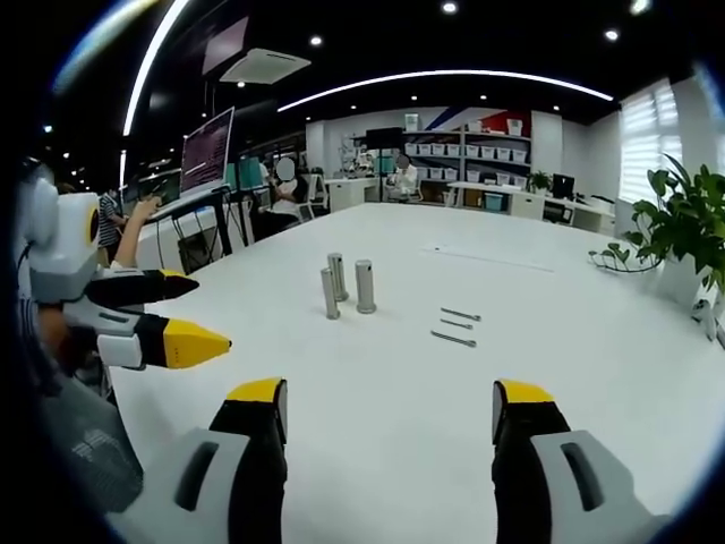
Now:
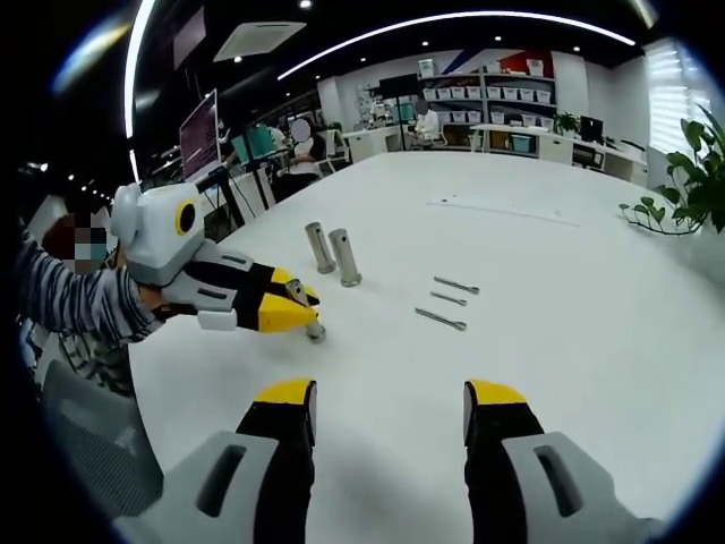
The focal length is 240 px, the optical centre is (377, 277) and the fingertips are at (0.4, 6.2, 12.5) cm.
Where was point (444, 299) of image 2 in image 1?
[453, 324]
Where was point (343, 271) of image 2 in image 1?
[361, 299]
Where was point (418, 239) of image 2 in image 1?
[420, 279]
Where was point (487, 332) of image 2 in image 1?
[494, 348]
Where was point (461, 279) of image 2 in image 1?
[464, 309]
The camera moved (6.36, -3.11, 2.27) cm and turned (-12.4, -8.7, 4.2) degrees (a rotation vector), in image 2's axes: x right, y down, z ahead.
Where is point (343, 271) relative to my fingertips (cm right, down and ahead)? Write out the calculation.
Same point in image 1: (361, 299)
Lens distortion: small
Corrected for the turn = (361, 299) rotated by (12.4, 8.7, -4.2) degrees = (397, 247)
Parallax in x = 397 - 343 = 54 px
Pixels from centre = 397 - 377 = 20 px
Depth = (focal length * move right - pixels from centre * move ahead) / parallax = (240 * 6.36 - 20 * 2.27) / 54 = (1526.4 - 45.4) / 54 = 1481 / 54 = 27.4 cm
Right of the camera = (x - centre x) * depth / focal length = (343 - 377) * 27.4 / 240 = -3.9 cm
Down from the camera = (y - centre y) * depth / focal length = (271 - 277) * 27.4 / 240 = -0.7 cm
From the fingertips = (right, down, depth) - fingertips = (-3.9, -0.7, 27.4) - (0.4, 6.2, 12.5) = (-4.3, -6.9, 14.9) cm
Would the fingertips close on that exact spot? no
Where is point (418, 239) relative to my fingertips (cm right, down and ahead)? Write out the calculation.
Same point in image 1: (420, 279)
Lens distortion: small
Corrected for the turn = (420, 279) rotated by (12.4, 8.7, -4.2) degrees = (459, 220)
Parallax in x = 459 - 418 = 41 px
Pixels from centre = 459 - 377 = 82 px
Depth = (focal length * move right - pixels from centre * move ahead) / parallax = (240 * 6.36 - 82 * 2.27) / 41 = (1526.4 - 186.14) / 41 = 1340.26 / 41 = 32.7 cm
Right of the camera = (x - centre x) * depth / focal length = (418 - 377) * 32.7 / 240 = 5.6 cm
Down from the camera = (y - centre y) * depth / focal length = (239 - 277) * 32.7 / 240 = -5.2 cm
From the fingertips = (right, down, depth) - fingertips = (5.6, -5.2, 32.7) - (0.4, 6.2, 12.5) = (5.2, -11.4, 20.2) cm
Would the fingertips close on that exact spot? no
